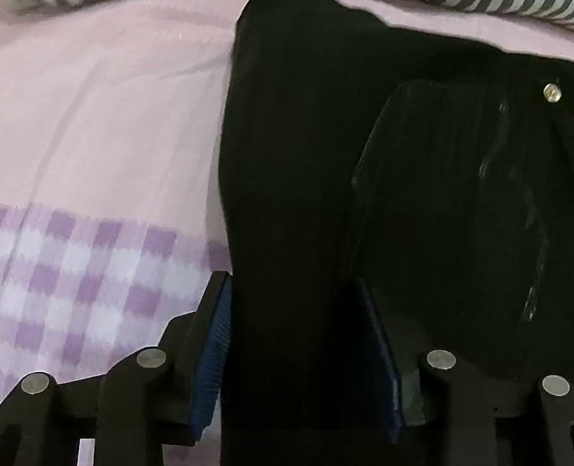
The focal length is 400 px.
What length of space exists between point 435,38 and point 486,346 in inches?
5.63

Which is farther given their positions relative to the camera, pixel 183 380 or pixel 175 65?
pixel 175 65

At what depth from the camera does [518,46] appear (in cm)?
23.9

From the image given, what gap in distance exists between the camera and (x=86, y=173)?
17.0cm

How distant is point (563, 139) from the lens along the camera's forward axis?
15.2cm

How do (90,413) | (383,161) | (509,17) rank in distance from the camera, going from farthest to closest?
(509,17), (383,161), (90,413)

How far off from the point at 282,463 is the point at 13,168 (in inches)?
7.11

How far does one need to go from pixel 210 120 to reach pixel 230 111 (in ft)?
0.123

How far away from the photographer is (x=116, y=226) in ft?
0.530

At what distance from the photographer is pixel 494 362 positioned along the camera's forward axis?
0.126m

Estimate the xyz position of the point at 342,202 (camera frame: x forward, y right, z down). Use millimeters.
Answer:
(137, 19, -10)

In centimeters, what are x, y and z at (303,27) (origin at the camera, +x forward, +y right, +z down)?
(16.0, 0.7, -9.1)

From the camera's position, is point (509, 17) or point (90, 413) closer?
point (90, 413)

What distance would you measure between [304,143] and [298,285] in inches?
2.04

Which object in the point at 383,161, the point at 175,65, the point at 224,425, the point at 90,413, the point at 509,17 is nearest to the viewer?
the point at 90,413

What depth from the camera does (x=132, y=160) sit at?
0.573 feet

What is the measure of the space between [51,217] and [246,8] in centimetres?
14.4

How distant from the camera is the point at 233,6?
0.212 m

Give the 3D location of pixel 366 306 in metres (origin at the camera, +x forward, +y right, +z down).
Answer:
(0.105, 0.021, 0.020)

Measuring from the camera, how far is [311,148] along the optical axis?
14.2 centimetres

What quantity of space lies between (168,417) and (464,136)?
149 mm

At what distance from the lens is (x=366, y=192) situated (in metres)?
0.139

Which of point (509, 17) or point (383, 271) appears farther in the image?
point (509, 17)
